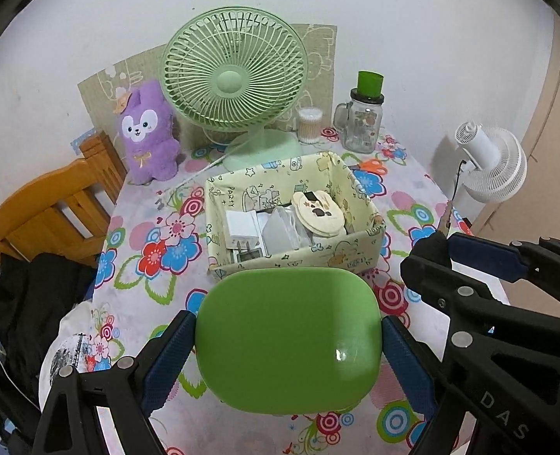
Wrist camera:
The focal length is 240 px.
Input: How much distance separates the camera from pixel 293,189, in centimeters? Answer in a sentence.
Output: The range from the camera to pixel 293,189 is 36.2 cm.
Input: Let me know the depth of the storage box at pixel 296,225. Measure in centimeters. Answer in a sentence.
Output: Measured from the camera, the storage box at pixel 296,225 is 31.2 cm away.
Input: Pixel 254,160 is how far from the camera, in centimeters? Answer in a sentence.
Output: The image puts pixel 254,160 at a depth of 46.5 cm.
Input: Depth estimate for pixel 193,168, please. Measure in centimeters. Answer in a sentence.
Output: In this image, the depth of pixel 193,168 is roughly 50.1 cm.
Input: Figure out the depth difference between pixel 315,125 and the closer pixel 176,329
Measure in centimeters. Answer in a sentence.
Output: Behind pixel 176,329, at a greater camera distance, sits pixel 315,125, by 41.2 cm.
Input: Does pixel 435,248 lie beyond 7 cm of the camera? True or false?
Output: true
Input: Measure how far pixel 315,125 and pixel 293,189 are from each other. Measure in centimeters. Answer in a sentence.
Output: Taking depth into account, pixel 315,125 and pixel 293,189 are 23.0 cm apart.
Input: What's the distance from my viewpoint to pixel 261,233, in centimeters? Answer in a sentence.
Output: Pixel 261,233 sits 34.3 cm from the camera.
